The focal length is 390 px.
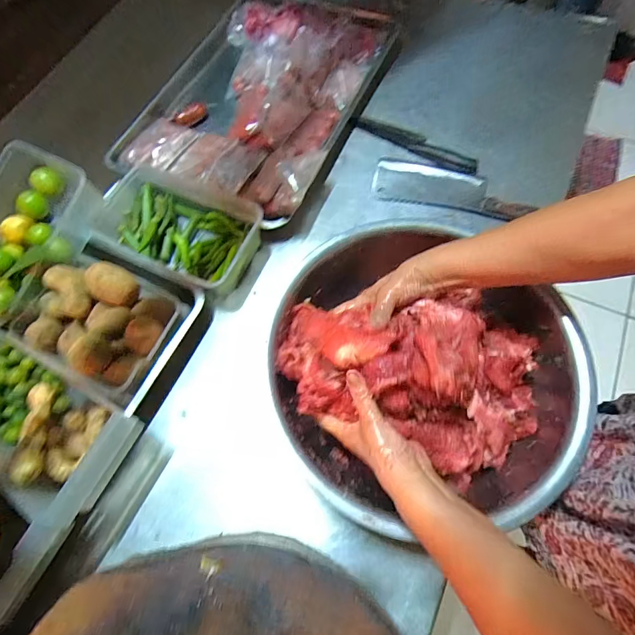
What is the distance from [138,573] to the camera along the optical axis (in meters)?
0.41

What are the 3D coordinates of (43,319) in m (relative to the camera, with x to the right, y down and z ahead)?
(-0.399, 0.001, 0.553)

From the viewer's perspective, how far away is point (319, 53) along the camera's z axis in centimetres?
76.4

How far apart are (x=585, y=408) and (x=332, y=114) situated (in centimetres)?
62.6

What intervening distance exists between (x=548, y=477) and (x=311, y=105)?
2.292 ft

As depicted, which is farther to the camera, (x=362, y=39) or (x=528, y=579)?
(x=362, y=39)

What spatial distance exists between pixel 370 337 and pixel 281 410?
138 millimetres

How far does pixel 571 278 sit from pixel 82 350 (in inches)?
23.08

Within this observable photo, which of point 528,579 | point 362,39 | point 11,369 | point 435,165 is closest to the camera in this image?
point 528,579

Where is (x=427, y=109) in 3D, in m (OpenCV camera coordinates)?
(0.222, -0.422, 0.763)

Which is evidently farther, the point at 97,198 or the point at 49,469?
the point at 97,198

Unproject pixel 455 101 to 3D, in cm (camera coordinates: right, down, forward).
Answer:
(28.9, -45.7, 79.6)

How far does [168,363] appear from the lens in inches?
22.87

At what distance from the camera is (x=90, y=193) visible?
605mm

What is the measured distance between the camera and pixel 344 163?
721mm

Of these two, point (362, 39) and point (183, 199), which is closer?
point (183, 199)

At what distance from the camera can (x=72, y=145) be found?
4.843ft

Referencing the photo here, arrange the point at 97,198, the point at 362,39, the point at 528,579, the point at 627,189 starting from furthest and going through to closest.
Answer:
1. the point at 362,39
2. the point at 97,198
3. the point at 627,189
4. the point at 528,579

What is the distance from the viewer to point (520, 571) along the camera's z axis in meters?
0.30

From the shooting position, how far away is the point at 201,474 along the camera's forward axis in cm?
55.9

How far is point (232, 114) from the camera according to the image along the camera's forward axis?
2.560ft

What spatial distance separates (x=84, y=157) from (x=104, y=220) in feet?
3.87

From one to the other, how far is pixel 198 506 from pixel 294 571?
0.604 feet
